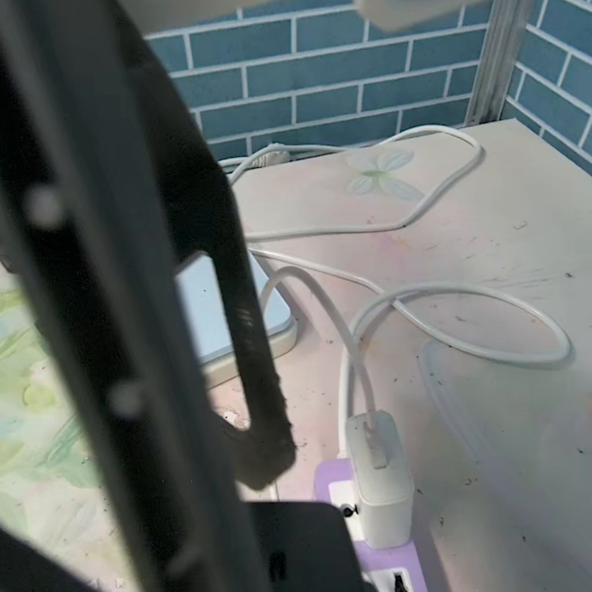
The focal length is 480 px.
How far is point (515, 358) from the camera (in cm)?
37.9
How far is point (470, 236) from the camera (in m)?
0.49
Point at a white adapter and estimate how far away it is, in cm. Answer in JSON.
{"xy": [377, 459], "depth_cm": 23.0}
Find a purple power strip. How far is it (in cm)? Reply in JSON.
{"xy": [406, 550], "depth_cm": 26.2}
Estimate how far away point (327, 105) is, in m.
0.60
